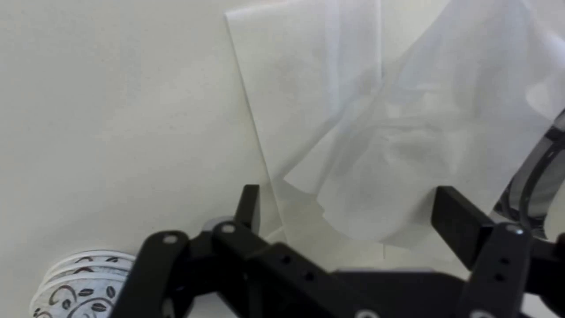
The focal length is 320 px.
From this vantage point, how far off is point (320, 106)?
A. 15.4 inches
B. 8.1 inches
B

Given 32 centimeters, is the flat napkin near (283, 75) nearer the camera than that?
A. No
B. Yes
B

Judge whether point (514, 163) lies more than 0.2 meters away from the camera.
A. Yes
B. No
B

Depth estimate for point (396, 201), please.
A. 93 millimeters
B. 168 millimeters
B

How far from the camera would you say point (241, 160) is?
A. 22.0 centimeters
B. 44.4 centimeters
A

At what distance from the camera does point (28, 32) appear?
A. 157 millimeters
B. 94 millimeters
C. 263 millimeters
A

